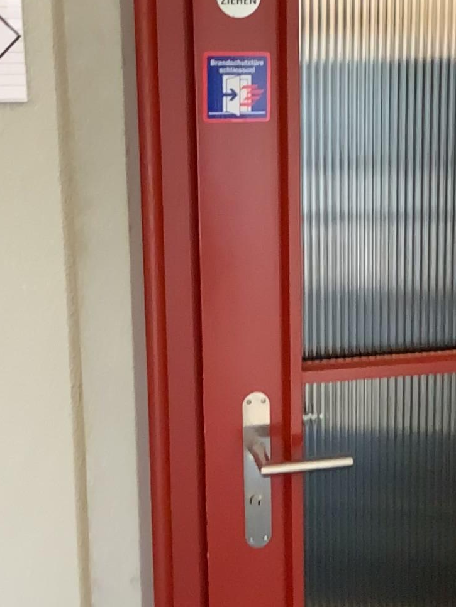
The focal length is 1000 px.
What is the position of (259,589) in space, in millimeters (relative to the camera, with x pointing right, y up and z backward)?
(47, -420, -1507)

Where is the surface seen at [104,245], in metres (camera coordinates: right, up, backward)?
(-0.15, 0.07, -1.25)

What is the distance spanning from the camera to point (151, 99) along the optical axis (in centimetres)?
132

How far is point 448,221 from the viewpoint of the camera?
4144 mm

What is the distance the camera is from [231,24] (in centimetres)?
131

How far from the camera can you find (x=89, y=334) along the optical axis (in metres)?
1.28

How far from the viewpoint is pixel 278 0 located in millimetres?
1298

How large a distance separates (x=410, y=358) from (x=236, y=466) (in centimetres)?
30

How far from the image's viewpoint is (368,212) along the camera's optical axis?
4.19 meters

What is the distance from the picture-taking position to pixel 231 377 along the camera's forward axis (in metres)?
1.42

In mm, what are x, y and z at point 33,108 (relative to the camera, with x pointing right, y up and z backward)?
(-242, 243, -1236)

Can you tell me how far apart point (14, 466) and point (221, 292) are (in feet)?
1.19

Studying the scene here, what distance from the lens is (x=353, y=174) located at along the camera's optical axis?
428cm

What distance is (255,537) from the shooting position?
1.49 m
